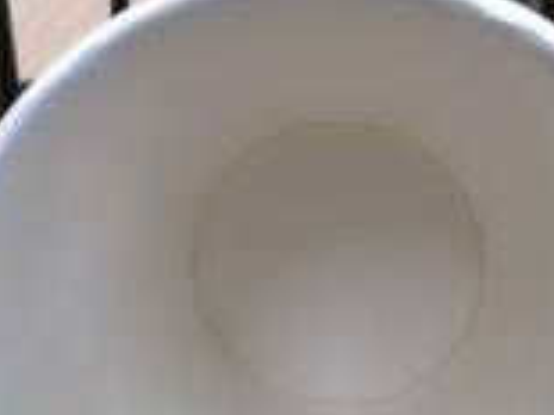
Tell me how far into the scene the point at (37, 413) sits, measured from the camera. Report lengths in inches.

3.0

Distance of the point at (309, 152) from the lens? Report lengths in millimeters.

94

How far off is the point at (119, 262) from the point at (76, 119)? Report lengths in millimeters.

24

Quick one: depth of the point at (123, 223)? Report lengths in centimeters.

8.4

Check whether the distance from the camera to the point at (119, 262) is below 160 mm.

yes

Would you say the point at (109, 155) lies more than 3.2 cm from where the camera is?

yes

